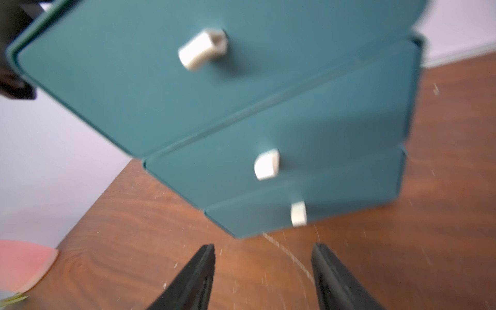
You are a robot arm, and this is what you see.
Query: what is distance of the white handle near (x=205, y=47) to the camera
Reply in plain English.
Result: The distance between the lens and the white handle near (x=205, y=47) is 0.075 m.
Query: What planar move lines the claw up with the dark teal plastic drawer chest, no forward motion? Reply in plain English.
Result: To face the dark teal plastic drawer chest head-on, the hand should translate 0.031 m to the right and 0.074 m up.
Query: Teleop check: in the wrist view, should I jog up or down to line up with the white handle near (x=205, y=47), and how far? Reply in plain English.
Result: The up/down offset of the white handle near (x=205, y=47) from the tool axis, in the gripper's own frame, is 0.093 m up.
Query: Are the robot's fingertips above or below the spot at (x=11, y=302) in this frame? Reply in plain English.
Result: The robot's fingertips appear above the spot at (x=11, y=302) in the frame.
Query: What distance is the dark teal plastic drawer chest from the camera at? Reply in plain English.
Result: The dark teal plastic drawer chest lies at roughly 0.101 m from the camera.
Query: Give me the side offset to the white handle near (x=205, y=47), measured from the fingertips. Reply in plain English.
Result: The side-to-side move that centers the gripper on the white handle near (x=205, y=47) is 0.021 m to the left.
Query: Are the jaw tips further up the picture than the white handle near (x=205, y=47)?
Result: No.
